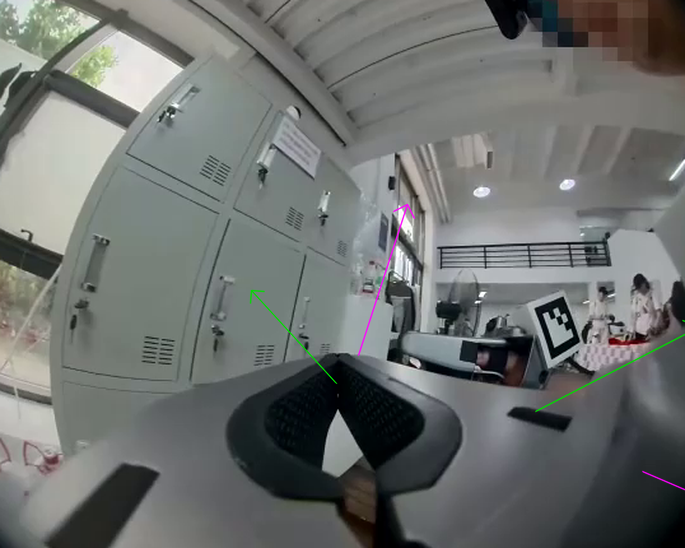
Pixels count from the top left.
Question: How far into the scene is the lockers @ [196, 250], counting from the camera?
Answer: 38 centimeters.

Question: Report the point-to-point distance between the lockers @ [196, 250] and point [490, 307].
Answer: Estimated: 739 centimeters.

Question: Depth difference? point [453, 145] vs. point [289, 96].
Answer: Point [453, 145] sits 278 centimeters further back.

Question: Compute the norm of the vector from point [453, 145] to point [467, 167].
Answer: Somewhere around 89 centimeters.

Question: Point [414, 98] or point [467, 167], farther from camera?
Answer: Point [467, 167], it's more distant.

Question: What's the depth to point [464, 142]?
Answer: I'd say 365 centimeters.

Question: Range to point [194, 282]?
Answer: Roughly 38 centimeters from the viewpoint.

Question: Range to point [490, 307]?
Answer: I'd say 550 centimeters.

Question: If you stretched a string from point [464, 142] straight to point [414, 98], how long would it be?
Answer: Approximately 384 centimeters.

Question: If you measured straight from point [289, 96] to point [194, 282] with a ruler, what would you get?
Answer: Looks like 152 centimeters.

